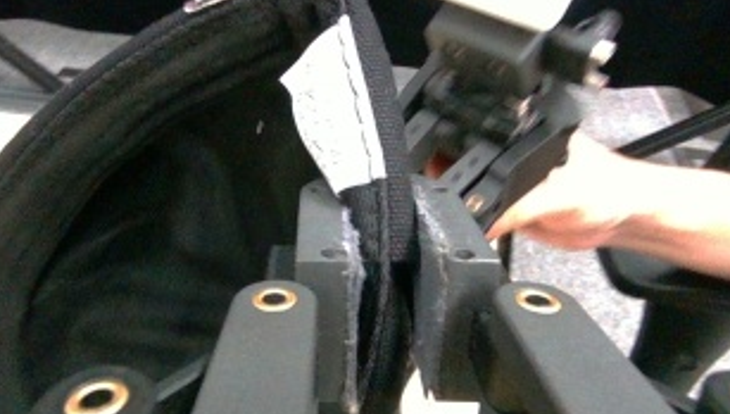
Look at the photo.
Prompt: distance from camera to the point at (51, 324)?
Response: 0.16 m

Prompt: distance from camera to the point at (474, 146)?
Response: 0.21 m

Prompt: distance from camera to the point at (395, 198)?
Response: 0.10 m

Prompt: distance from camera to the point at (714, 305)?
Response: 0.37 m

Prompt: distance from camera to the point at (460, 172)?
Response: 0.21 m

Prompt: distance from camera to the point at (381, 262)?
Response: 0.10 m

